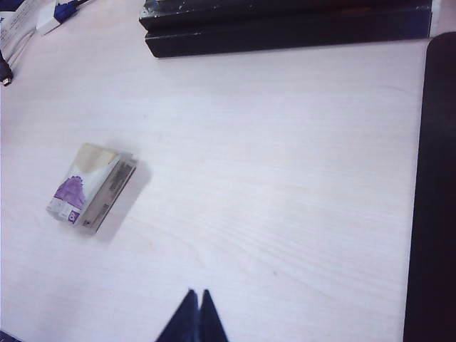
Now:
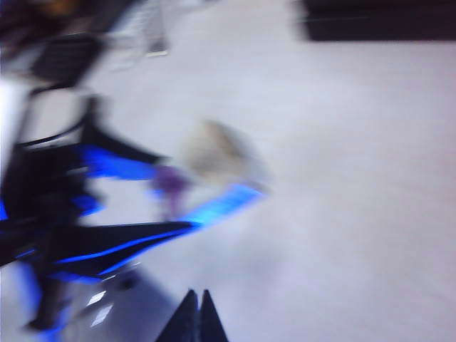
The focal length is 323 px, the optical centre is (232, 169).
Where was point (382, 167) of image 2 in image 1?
[225, 168]
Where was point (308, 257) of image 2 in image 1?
[172, 267]
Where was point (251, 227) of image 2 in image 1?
[115, 252]
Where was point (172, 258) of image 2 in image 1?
[34, 307]
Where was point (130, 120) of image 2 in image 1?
out of view
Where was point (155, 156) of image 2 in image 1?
moved
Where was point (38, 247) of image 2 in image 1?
out of view
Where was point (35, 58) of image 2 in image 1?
out of view
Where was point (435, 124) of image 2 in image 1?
[261, 123]
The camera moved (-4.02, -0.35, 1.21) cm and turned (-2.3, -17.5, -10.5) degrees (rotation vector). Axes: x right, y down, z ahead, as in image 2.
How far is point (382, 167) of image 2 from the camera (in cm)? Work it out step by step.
Same point in image 1: (225, 168)
Lens distortion: small
With the camera's turn undone = (225, 168) rotated by (2.3, 17.5, 10.5) degrees = (327, 163)
Disparity in x = 327 - 382 = -55 px
Pixels from centre = 327 - 232 = 95 px
Depth = (focal length * move right - pixels from centre * move ahead) / disparity = (323 * (-4.02) - 95 * 1.21) / (-55) = (-1298.46 - 114.95) / (-55) = -1413.41 / (-55) = 25.7 cm
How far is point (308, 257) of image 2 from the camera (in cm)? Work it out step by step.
Same point in image 1: (172, 267)
Lens distortion: small
With the camera's turn undone = (172, 267) rotated by (2.3, 17.5, 10.5) degrees = (256, 248)
Disparity in x = 256 - 308 = -52 px
Pixels from centre = 256 - 232 = 24 px
Depth = (focal length * move right - pixels from centre * move ahead) / disparity = (323 * (-4.02) - 24 * 1.21) / (-52) = (-1298.46 - 29.04) / (-52) = -1327.5 / (-52) = 25.5 cm
